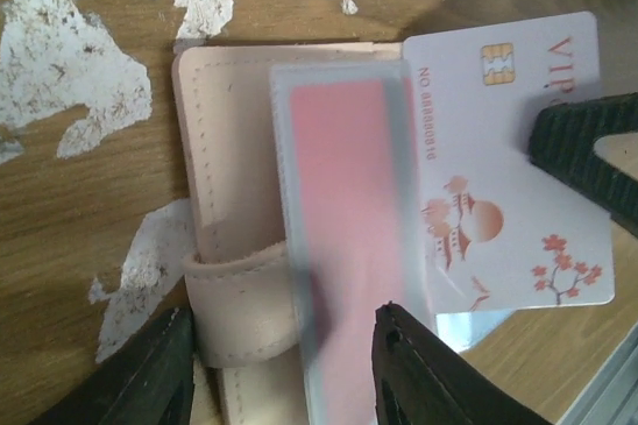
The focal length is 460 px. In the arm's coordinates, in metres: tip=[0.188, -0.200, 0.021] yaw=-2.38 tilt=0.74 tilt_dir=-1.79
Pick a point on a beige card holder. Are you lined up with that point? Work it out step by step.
Beige card holder: at (238, 277)
Where the gripper would land if it went straight down: (282, 335)
Offset right in the image: about -0.010 m
Offset up in the image: about 0.015 m
Image right, in the arm's axes = (cos(yaw), sin(yaw)) = (cos(-2.38), sin(-2.38)) = (-0.724, -0.690)
Image up, in the arm's axes = (-sin(yaw), cos(yaw)) = (0.690, -0.724)
Move = offset right * image right + offset up * image up = -0.010 * (-0.724, -0.690) + 0.015 * (0.690, -0.724) = (0.018, -0.004) m
Target = tip + move = (0.188, -0.200) + (0.018, -0.004) = (0.206, -0.204) m
Distance to move = sqrt(0.018^2 + (-0.004)^2) = 0.018 m
Lined up (within 0.02 m)? 0.018 < 0.02, so yes
